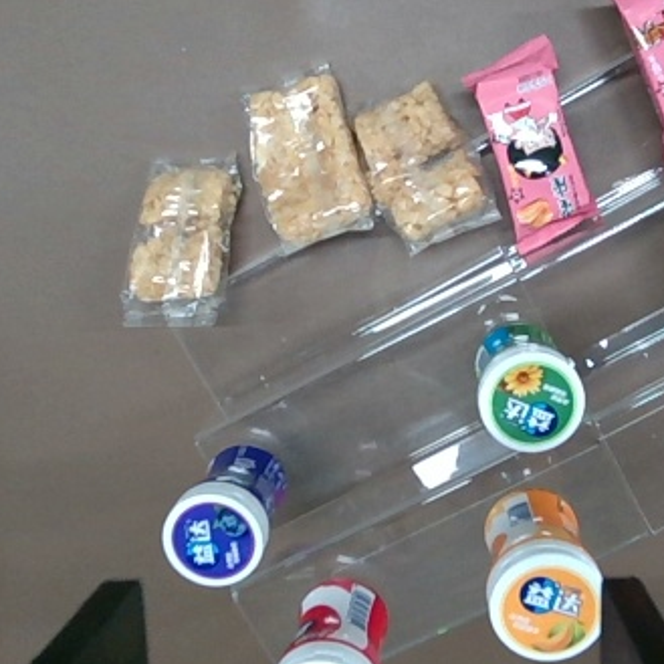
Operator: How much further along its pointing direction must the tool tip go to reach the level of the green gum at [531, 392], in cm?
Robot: 25 centimetres.
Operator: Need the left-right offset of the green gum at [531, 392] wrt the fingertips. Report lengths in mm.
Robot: Right: 62 millimetres.
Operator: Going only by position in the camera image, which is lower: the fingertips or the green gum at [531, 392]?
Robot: The fingertips.
